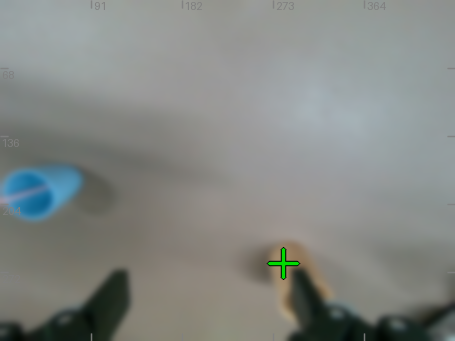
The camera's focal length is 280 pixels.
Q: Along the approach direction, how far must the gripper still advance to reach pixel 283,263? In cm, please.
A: 29.5cm.
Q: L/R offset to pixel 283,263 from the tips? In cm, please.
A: Right: 10.7cm.
